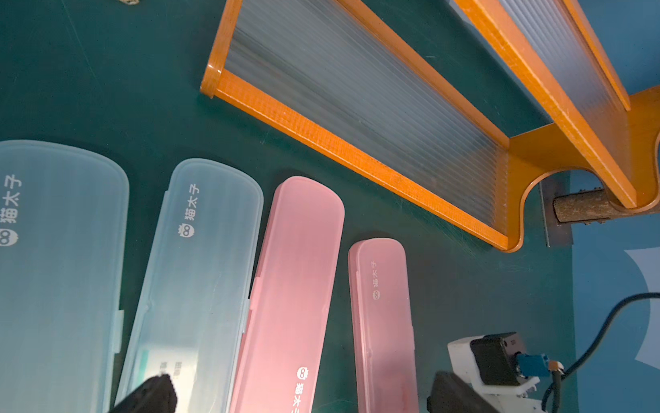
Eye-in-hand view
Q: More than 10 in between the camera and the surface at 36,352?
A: no
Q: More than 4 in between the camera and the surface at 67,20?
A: yes
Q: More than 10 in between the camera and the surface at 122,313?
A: no
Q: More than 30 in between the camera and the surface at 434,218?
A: no
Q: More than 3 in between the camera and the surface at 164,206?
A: yes
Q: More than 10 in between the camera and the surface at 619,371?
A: yes
